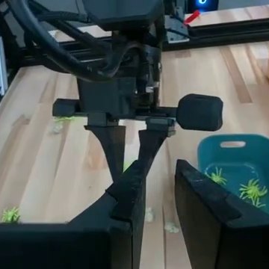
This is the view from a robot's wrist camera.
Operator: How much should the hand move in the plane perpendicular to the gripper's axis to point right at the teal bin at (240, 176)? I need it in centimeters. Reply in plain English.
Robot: 13.2 cm to the right and 12.7 cm down in the gripper's own frame.
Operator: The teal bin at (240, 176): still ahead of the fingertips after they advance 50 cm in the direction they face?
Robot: No
